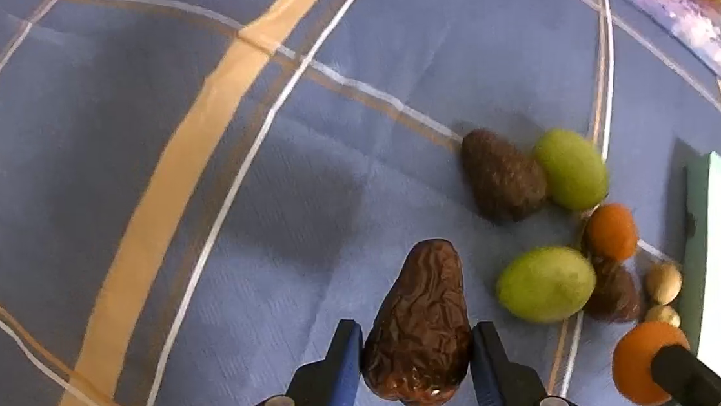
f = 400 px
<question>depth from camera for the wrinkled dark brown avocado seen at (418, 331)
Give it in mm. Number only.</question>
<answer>113</answer>
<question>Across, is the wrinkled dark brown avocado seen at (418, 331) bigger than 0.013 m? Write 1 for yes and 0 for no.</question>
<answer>1</answer>
